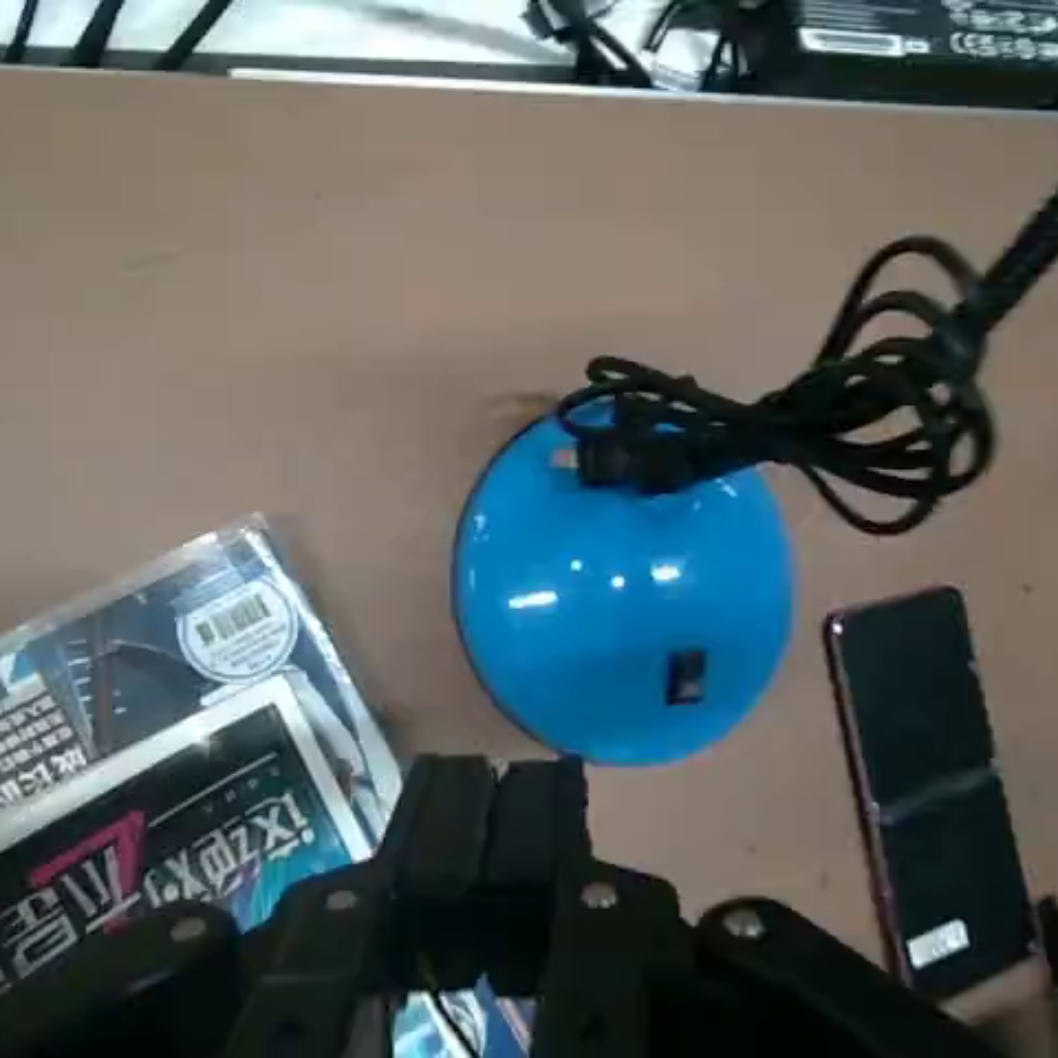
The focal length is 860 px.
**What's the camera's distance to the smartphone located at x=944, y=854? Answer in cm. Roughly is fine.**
Estimated at 37 cm.

